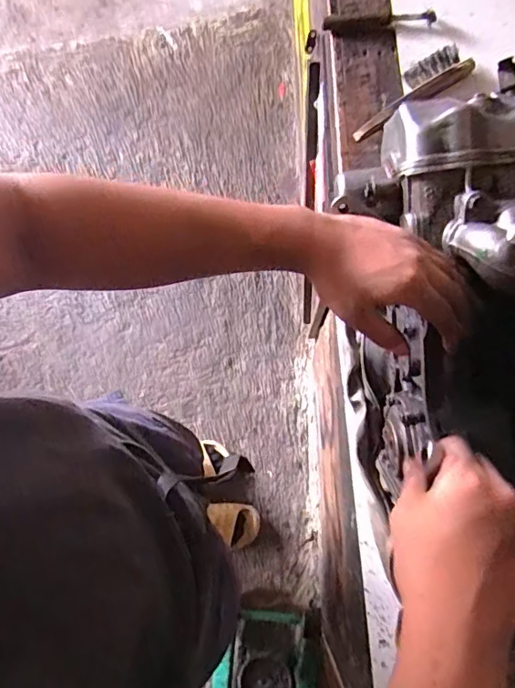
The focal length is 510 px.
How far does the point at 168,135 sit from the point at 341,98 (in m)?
0.853

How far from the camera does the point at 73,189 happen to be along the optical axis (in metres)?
0.335

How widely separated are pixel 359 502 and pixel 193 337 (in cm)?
82.8

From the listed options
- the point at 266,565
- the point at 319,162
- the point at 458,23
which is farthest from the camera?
the point at 266,565

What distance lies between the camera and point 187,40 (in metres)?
1.584

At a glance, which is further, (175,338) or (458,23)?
(175,338)

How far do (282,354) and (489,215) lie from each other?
0.981 metres

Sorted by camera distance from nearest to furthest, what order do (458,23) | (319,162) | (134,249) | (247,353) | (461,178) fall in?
(134,249) < (461,178) < (458,23) < (319,162) < (247,353)

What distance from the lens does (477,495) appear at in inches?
11.16

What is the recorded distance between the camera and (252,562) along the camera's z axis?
125.6 cm

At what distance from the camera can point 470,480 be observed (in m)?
0.289

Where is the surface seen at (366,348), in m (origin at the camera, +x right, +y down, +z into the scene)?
(0.138, 0.005, 0.650)

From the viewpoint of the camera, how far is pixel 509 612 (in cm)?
27.4

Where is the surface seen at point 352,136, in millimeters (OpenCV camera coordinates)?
(141, -309, 764)

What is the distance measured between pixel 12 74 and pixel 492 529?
5.814ft

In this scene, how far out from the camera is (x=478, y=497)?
0.928 ft

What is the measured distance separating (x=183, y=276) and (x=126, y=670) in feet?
0.864

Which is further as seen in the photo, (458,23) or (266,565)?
(266,565)

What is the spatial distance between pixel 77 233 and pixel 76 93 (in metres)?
1.495

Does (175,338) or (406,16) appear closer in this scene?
(406,16)

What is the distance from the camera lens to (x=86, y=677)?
0.248 m

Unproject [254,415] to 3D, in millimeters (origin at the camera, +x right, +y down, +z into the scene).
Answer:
(-7, 187, 1342)

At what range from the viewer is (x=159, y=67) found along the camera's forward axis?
157.0 centimetres
